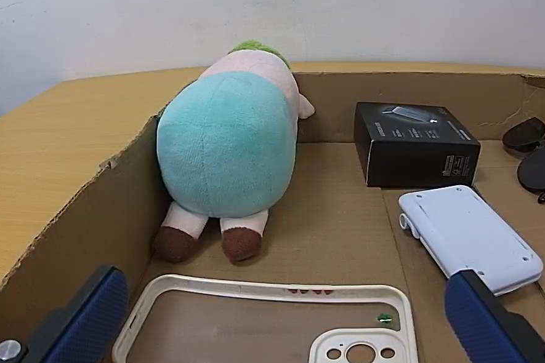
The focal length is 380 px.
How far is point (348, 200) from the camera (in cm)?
29.9
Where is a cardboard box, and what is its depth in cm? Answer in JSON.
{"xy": [331, 231], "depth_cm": 26.3}
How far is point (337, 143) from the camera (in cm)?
39.6
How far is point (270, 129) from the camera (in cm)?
23.9
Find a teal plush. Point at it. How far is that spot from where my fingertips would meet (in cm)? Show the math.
Where the fingertips would meet: pixel (284, 254), depth ≈ 13.1 cm
Teal plush: pixel (225, 139), depth ≈ 22.3 cm
Ahead = object depth - fingertip depth = 22.3 - 13.1 = 9.2 cm
Right of the fingertips ≈ -3.5 cm
Down from the fingertips ≈ -4.5 cm
Distance = √(ahead² + right² + down²) = √(9.2² + (-3.5)² + (-4.5)²) = 10.8 cm
